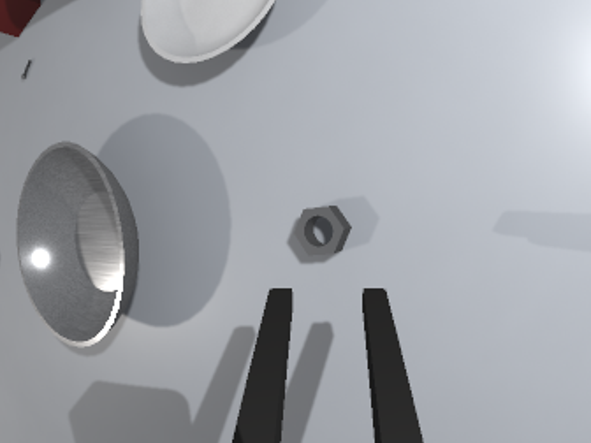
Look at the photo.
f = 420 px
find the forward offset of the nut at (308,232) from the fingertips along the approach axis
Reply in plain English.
Close to 0.051m.
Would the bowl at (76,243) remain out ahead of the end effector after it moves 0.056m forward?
yep
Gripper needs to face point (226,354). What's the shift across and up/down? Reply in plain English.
Move 0.052m left and 0.075m down.
